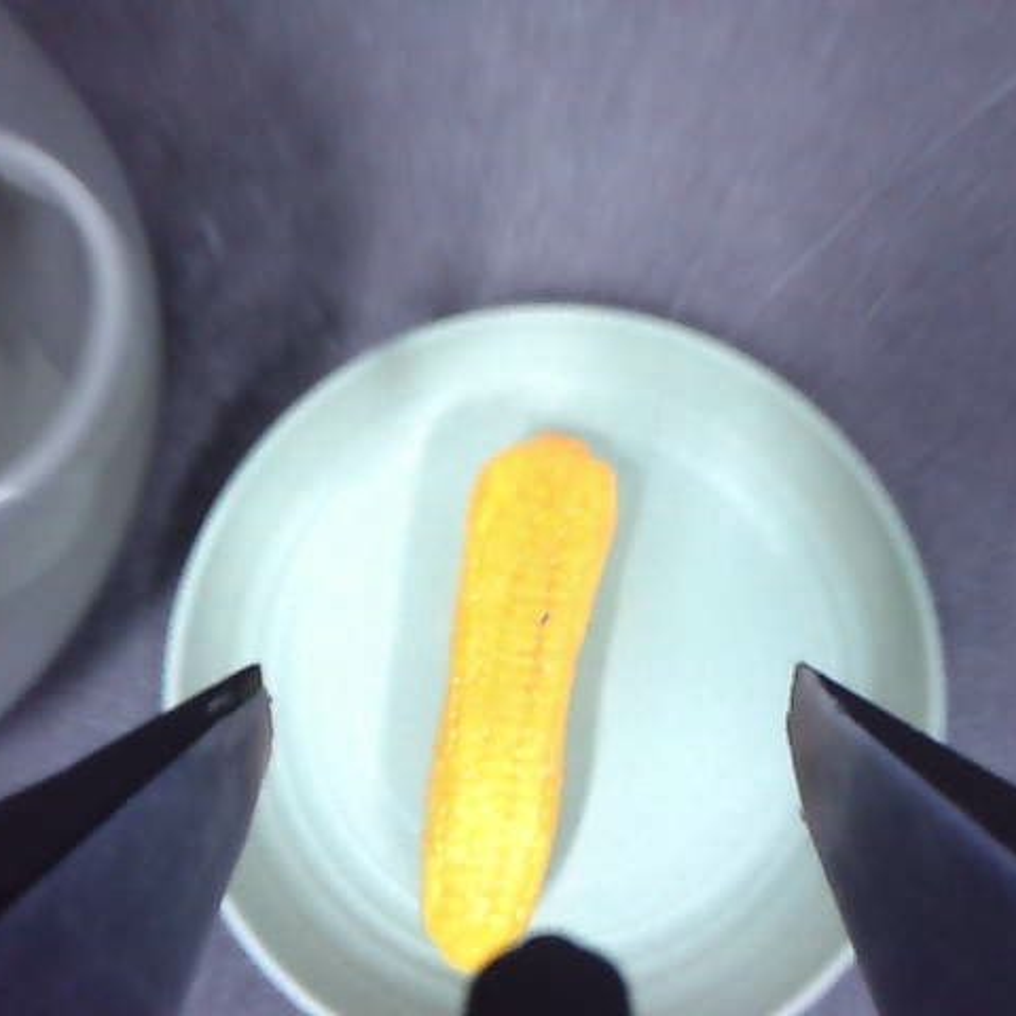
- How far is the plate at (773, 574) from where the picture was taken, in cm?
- 27.6 cm, roughly.
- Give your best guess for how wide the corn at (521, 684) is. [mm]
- That'd be about 32 mm.
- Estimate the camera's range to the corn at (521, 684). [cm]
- 23.7 cm from the camera.
